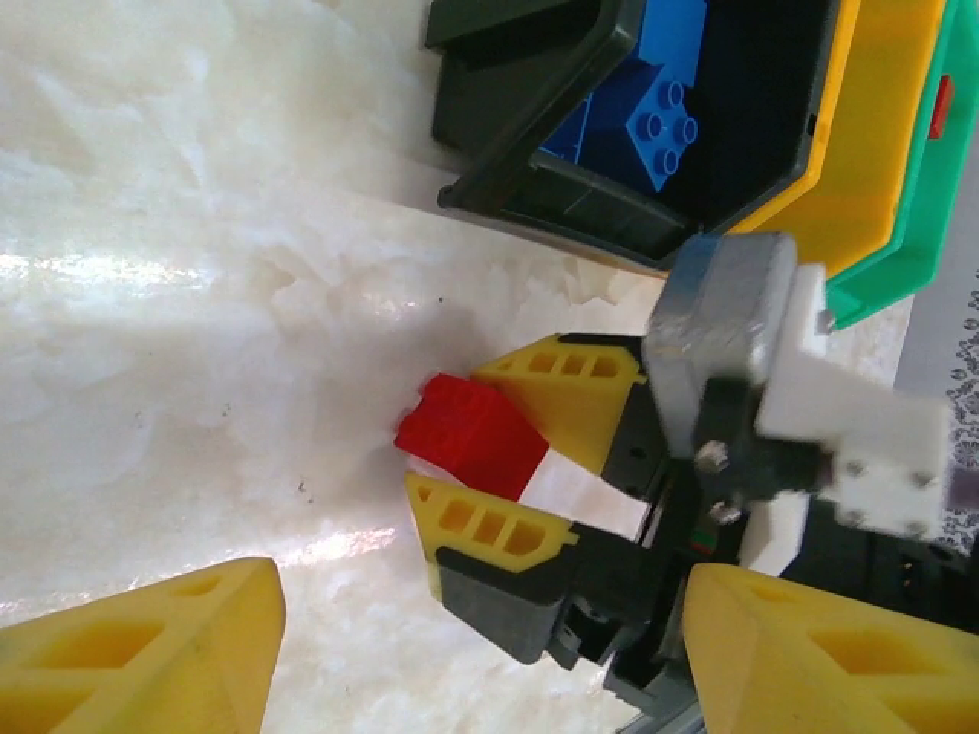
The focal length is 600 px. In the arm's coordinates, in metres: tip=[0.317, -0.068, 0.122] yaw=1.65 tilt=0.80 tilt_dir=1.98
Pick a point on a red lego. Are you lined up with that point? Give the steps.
Red lego: at (467, 428)
Going straight down, the gripper lands at: (217, 430)
Gap right in the image ≈ 0.068 m
Gap up in the image ≈ -0.007 m
Image right, in the arm's axes = (cos(yaw), sin(yaw)) = (cos(1.65), sin(1.65)) = (-0.079, 0.997)
Image up, in the arm's axes = (-sin(yaw), cos(yaw)) = (-0.997, -0.079)
Move = gap right × image right + gap up × image up = 0.068 × (-0.079, 0.997) + (-0.007) × (-0.997, -0.079) = (0.002, 0.068) m
New position = tip + move = (0.317, -0.068) + (0.002, 0.068) = (0.319, 0.000) m
Distance to move = √(0.002² + 0.068²) = 0.068 m
Lined up (within 0.02 m)? 0.068 ≥ 0.02, so no
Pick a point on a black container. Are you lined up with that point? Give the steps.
Black container: at (525, 60)
Going straight down, the gripper lands at: (217, 430)
Gap right in the image ≈ 0.072 m
Gap up in the image ≈ 0.101 m
Image right, in the arm's axes = (cos(yaw), sin(yaw)) = (cos(1.65), sin(1.65)) = (-0.079, 0.997)
Image up, in the arm's axes = (-sin(yaw), cos(yaw)) = (-0.997, -0.079)
Move = gap right × image right + gap up × image up = 0.072 × (-0.079, 0.997) + 0.101 × (-0.997, -0.079) = (-0.106, 0.064) m
New position = tip + move = (0.317, -0.068) + (-0.106, 0.064) = (0.211, -0.004) m
Distance to move = √((-0.106)² + 0.064²) = 0.124 m
Lined up (within 0.02 m)? 0.124 ≥ 0.02, so no
